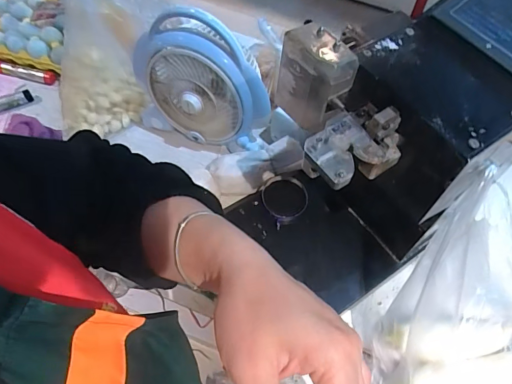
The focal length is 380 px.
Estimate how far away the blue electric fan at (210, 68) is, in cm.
68.5
